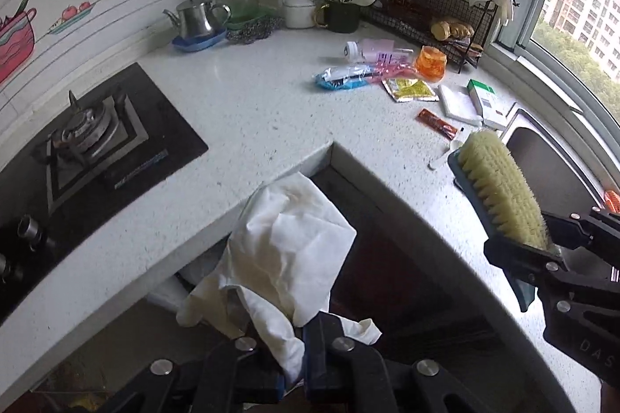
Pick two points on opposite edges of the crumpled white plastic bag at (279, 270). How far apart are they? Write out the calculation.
True span ≈ 4.9 cm
Edge pixels: (227, 242), (329, 297)
Span in pixels = √((329 − 227)² + (297 − 242)²) = 116 px
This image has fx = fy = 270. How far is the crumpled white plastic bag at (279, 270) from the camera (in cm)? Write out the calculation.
Distance from the camera = focal length × true span / span in pixels = 270 × 4.9 / 116 = 11.4 cm
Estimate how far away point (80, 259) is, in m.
0.268
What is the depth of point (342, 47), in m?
0.488
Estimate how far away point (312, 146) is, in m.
0.345
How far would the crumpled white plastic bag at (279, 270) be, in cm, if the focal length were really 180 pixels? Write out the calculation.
Distance from the camera = focal length × true span / span in pixels = 180 × 4.9 / 116 = 7.6 cm
